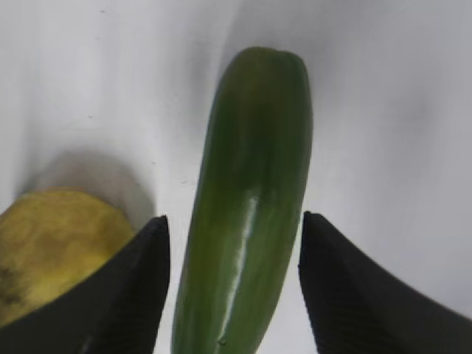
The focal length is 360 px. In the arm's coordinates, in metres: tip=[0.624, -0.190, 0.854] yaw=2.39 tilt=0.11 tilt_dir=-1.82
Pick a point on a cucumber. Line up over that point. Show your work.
Cucumber: pixel (254, 147)
Where the gripper would land: (235, 211)
Error right in the image ~ 0.007 m
Error up in the image ~ 0.025 m
Image right, in the arm's axes = (cos(yaw), sin(yaw)) = (cos(2.39), sin(2.39)) = (-0.731, 0.683)
Image up, in the arm's axes = (-sin(yaw), cos(yaw)) = (-0.683, -0.731)
Move = error right * image right + error up * image up = 0.007 * (-0.731, 0.683) + 0.025 * (-0.683, -0.731) = (-0.022, -0.013) m
Goal = tip + move = (0.624, -0.190) + (-0.022, -0.013) = (0.602, -0.203) m
Distance to move = sqrt((-0.022)**2 + (-0.013)**2) = 0.026 m
Already lined up (within 0.02 m)? 0.026 >= 0.02, so no
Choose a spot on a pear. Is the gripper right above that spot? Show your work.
Pear: pixel (51, 244)
Where the gripper would land: (235, 211)
Error right in the image ~ -0.069 m
Error up in the image ~ -0.010 m
Image right, in the arm's axes = (cos(yaw), sin(yaw)) = (cos(2.39), sin(2.39)) = (-0.731, 0.683)
Image up, in the arm's axes = (-sin(yaw), cos(yaw)) = (-0.683, -0.731)
Move = error right * image right + error up * image up = -0.069 * (-0.731, 0.683) + (-0.010) * (-0.683, -0.731) = (0.057, -0.040) m
Goal = tip + move = (0.624, -0.190) + (0.057, -0.040) = (0.681, -0.230) m
Distance to move = sqrt(0.057**2 + (-0.040)**2) = 0.070 m
Lined up (within 0.02 m)? 0.070 >= 0.02, so no
